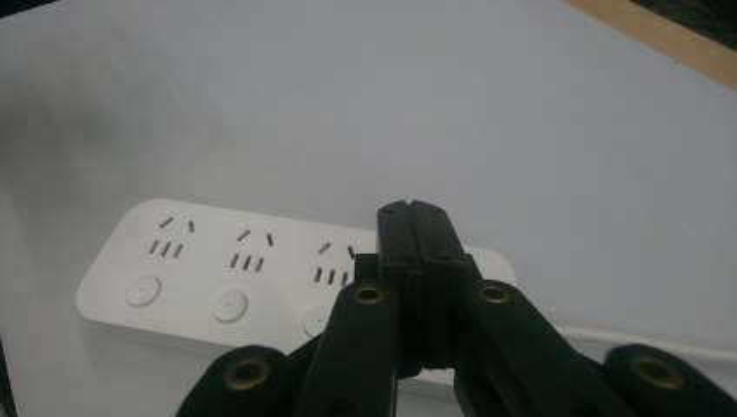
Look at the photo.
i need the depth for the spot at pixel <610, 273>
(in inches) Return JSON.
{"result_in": 8.5}
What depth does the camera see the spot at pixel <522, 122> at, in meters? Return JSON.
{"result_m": 0.284}
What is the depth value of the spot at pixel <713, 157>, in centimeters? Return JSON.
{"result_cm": 26.8}
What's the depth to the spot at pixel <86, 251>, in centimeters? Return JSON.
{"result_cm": 21.9}
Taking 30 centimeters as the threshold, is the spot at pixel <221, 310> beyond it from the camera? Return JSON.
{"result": false}
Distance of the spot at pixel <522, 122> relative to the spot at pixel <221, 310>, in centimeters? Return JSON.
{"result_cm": 24.2}
